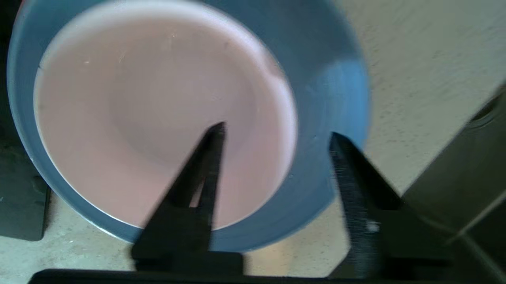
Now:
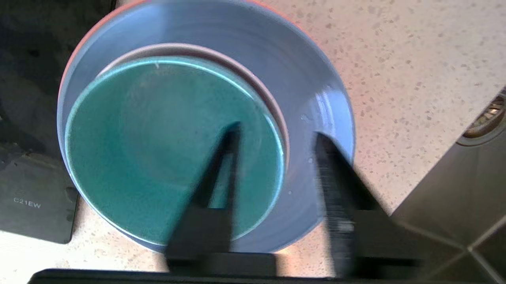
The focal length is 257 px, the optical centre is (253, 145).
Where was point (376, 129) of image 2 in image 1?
[388, 104]
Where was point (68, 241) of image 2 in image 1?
[41, 238]
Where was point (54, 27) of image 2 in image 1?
out of view
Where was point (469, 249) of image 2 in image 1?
[461, 233]
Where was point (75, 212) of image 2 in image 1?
[46, 205]
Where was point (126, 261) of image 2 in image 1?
[110, 257]
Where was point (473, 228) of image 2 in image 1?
[466, 212]
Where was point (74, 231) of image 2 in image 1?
[47, 226]
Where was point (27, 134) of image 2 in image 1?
out of view
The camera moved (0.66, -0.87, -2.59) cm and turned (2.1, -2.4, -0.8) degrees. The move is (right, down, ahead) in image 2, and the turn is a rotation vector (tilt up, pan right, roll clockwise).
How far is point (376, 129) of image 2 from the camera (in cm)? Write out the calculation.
Match in image 1: (388, 104)
Lens distortion: small
With the camera's turn undone = (388, 104) rotated by (-2.1, 2.4, 0.8) degrees = (402, 115)
Disparity in x = 402 - 376 = 26 px
Pixels from centre = 402 - 253 = 149 px
Depth = (focal length * move right - pixels from centre * move ahead) / disparity = (257 * 0.66 - 149 * (-2.59)) / 26 = (169.62 - (-385.91)) / 26 = 555.53 / 26 = 21.4 cm
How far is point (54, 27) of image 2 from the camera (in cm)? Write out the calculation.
Match in image 1: out of view, so can't triangulate
Depth by eye: about 16.2 cm
